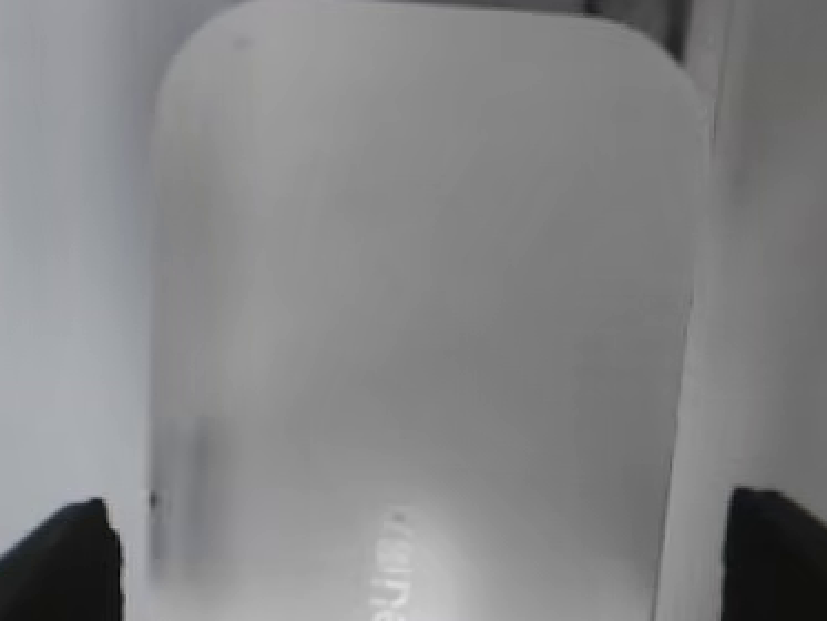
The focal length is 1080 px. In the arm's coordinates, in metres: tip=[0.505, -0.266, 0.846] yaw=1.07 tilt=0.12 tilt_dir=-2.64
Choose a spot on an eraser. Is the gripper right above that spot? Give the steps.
Eraser: pixel (422, 451)
Spot straight below the gripper: (426, 497)
Offset right in the image ≈ -0.001 m
Offset up in the image ≈ 0.005 m
Image right, in the arm's axes = (cos(yaw), sin(yaw)) = (cos(1.07), sin(1.07)) = (0.480, 0.877)
Image up, in the arm's axes = (-sin(yaw), cos(yaw)) = (-0.877, 0.480)
Move = offset right × image right + offset up × image up = -0.001 × (0.480, 0.877) + 0.005 × (-0.877, 0.480) = (-0.005, 0.002) m
New position = tip + move = (0.505, -0.266) + (-0.005, 0.002) = (0.500, -0.264) m
Distance to move = √((-0.005)² + 0.002²) = 0.005 m
Lined up (within 0.02 m)? 0.005 < 0.02, so yes
